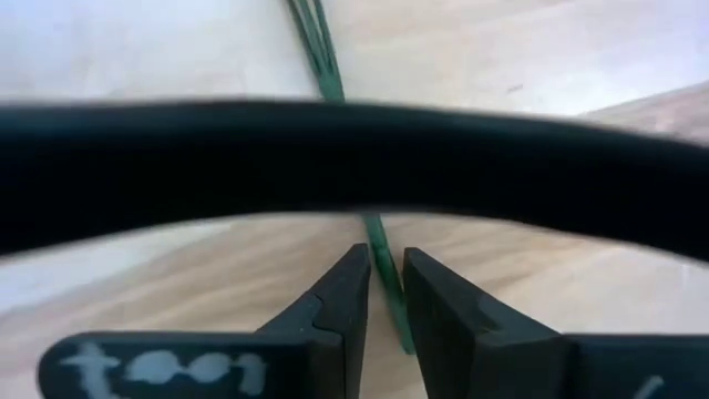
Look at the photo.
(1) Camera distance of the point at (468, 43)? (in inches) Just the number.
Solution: 4.7
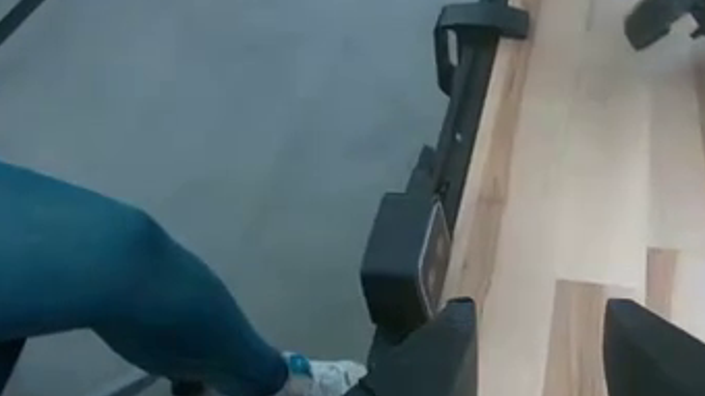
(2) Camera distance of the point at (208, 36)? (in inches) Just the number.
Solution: 75.4
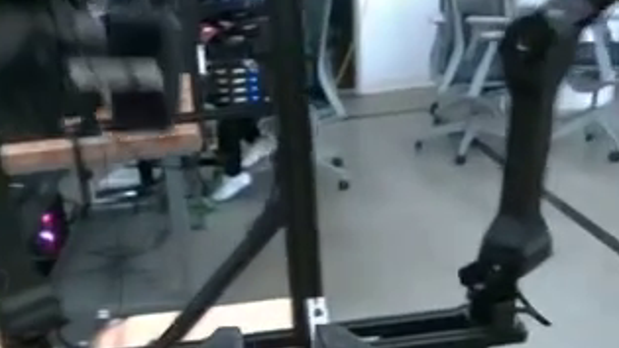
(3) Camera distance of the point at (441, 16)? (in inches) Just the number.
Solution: 173.5
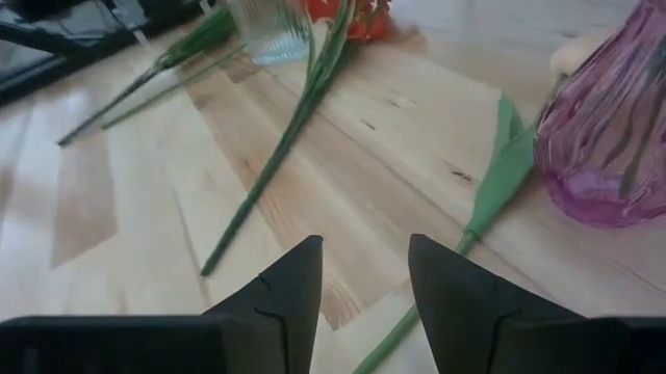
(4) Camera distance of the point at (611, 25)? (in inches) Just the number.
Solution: 9.5
